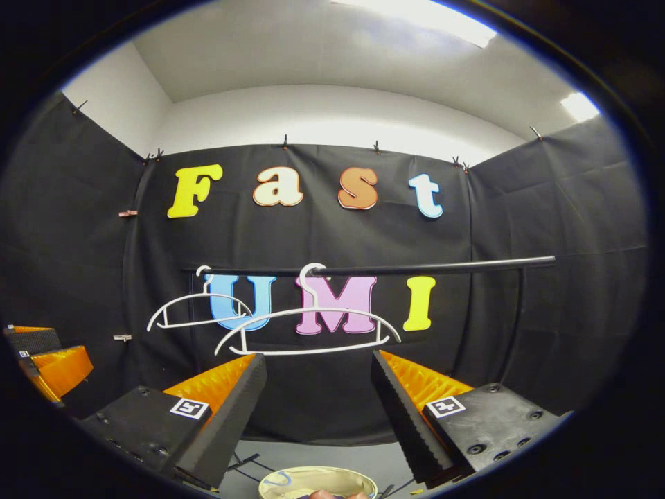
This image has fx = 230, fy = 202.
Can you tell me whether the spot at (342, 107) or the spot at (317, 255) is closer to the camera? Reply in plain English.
Out of the spot at (342, 107) and the spot at (317, 255), closest to the camera is the spot at (317, 255).
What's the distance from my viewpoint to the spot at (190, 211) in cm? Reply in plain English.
Measured from the camera, the spot at (190, 211) is 85.2 centimeters away.
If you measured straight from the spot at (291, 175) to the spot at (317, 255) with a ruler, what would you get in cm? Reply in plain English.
The spot at (317, 255) lies at a distance from the spot at (291, 175) of about 44.9 centimeters.
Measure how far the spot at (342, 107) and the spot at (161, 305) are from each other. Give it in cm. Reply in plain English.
The straight-line distance between the spot at (342, 107) and the spot at (161, 305) is 172.1 centimeters.
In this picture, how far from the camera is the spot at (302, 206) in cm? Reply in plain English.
The range from the camera to the spot at (302, 206) is 97.1 centimeters.
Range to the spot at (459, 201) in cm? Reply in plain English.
The depth of the spot at (459, 201) is 113.3 centimeters.
